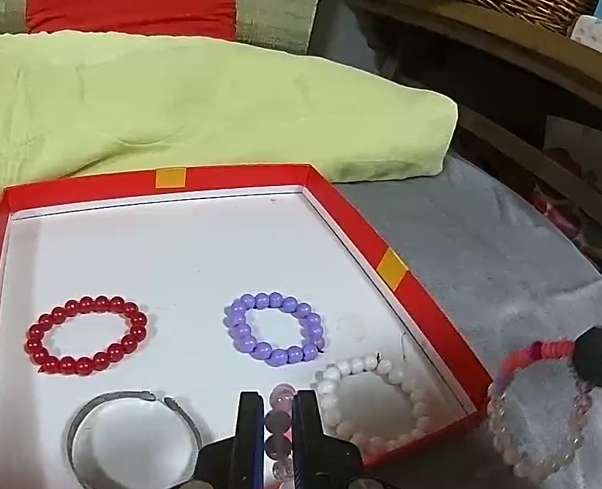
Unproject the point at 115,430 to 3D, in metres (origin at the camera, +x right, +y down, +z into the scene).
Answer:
(-0.087, 0.087, 0.185)

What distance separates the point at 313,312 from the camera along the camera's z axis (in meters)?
0.287

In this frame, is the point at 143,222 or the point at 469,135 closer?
the point at 143,222

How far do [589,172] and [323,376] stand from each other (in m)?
0.781

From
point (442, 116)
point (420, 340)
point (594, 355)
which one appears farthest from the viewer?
point (442, 116)

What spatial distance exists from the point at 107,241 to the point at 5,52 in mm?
306

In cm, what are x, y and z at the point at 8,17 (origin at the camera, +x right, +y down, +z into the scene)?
(-56.6, -47.3, 67.2)

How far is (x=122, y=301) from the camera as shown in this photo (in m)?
0.247

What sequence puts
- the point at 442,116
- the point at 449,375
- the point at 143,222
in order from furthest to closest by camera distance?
the point at 442,116 > the point at 143,222 > the point at 449,375

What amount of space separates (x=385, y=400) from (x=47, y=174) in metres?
0.300

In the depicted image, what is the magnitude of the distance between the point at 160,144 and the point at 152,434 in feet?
0.858

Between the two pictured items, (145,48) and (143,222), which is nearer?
(143,222)

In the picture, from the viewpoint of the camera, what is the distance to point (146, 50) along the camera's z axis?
1.401ft

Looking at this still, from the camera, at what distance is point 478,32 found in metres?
0.635

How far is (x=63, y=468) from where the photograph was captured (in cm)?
16.2

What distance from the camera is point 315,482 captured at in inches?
3.14

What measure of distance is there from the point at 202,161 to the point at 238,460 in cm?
32.8

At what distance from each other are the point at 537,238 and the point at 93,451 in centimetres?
52.0

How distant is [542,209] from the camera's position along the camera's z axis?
85.0 centimetres

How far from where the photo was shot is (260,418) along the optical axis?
0.350ft

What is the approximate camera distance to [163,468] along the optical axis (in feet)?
0.578

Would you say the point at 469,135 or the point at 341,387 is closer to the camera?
the point at 341,387

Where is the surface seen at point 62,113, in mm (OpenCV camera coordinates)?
(-198, -115, 331)
